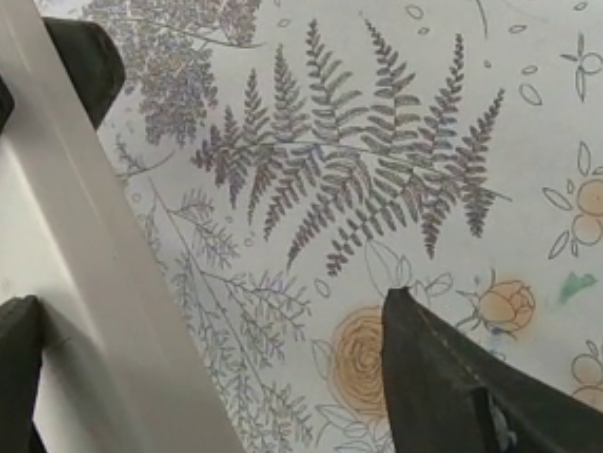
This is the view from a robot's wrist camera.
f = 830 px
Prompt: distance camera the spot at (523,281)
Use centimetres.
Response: 26.8 centimetres

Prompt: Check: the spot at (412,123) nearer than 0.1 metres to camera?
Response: no

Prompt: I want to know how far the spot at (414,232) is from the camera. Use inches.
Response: 11.7 inches

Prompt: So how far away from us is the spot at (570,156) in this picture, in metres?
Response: 0.262 metres

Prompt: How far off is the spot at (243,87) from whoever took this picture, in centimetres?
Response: 36.7 centimetres

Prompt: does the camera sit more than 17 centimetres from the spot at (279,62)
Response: yes

